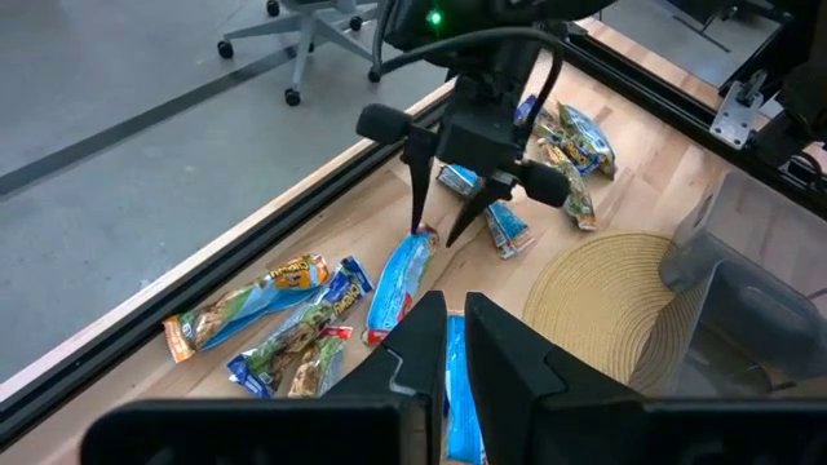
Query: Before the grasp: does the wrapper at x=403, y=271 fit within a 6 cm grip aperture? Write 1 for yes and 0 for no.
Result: 1
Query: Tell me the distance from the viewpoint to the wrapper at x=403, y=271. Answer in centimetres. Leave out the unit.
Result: 37.2
